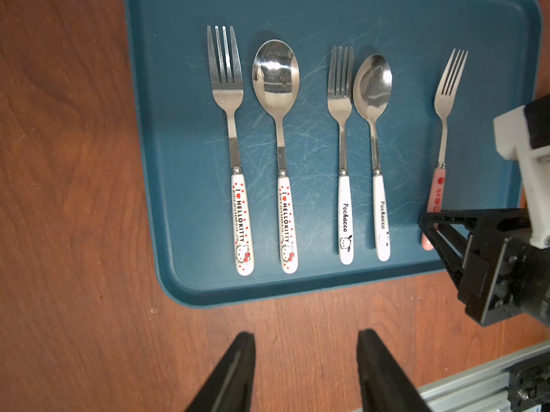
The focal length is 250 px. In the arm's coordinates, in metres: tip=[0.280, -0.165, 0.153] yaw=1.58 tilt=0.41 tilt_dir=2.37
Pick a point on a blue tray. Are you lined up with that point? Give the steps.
Blue tray: at (407, 11)
Spot straight below the gripper: (265, 223)
Offset right in the image ≈ 0.133 m
Offset up in the image ≈ 0.174 m
Image right, in the arm's axes = (cos(yaw), sin(yaw)) = (cos(1.58), sin(1.58)) = (-0.009, 1.000)
Image up, in the arm's axes = (-sin(yaw), cos(yaw)) = (-1.000, -0.009)
Move = offset right × image right + offset up × image up = 0.133 × (-0.009, 1.000) + 0.174 × (-1.000, -0.009) = (-0.175, 0.131) m
New position = tip + move = (0.280, -0.165) + (-0.175, 0.131) = (0.105, -0.034) m
Distance to move = √((-0.175)² + 0.131²) = 0.219 m
Lined up (within 0.02 m)? 0.219 ≥ 0.02, so no
